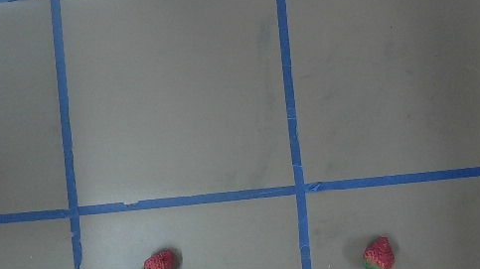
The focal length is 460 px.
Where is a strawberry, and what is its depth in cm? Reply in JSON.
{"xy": [379, 257], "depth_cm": 46.7}
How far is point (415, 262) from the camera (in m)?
0.49
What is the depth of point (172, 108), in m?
0.49
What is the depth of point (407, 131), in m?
0.49
